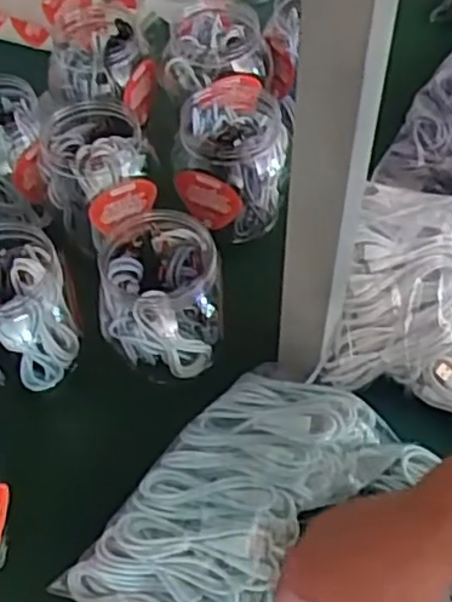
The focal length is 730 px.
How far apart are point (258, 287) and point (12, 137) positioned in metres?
0.33

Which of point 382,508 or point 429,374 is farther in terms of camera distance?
point 429,374

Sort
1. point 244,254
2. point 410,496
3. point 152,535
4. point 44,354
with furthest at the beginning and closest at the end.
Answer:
point 244,254 > point 44,354 > point 152,535 > point 410,496

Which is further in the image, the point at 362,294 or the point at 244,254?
the point at 244,254

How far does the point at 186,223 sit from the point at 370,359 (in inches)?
7.71

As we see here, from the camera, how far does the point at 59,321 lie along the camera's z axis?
2.051 feet

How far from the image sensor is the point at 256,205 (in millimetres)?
716

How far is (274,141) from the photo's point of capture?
686 millimetres

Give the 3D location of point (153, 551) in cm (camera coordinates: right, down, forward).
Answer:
(-5.2, 18.0, 52.4)

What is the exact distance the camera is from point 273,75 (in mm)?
815

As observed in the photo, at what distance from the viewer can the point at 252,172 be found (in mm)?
687

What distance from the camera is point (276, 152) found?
2.278 feet

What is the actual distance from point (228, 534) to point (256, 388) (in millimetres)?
134

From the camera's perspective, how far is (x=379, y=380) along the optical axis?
64.0 cm

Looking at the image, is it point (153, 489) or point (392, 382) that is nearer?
point (153, 489)

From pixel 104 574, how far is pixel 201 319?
0.695 feet

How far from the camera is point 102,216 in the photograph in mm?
691

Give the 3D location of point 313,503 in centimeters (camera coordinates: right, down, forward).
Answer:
(6.6, 15.4, 56.0)

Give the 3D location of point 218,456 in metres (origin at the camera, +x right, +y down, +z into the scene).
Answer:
(-0.006, 0.121, 0.569)

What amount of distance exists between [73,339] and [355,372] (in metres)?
0.25

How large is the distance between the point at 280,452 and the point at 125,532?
0.13 m

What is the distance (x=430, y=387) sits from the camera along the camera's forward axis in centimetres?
62.8

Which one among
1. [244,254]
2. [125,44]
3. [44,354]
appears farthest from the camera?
[244,254]
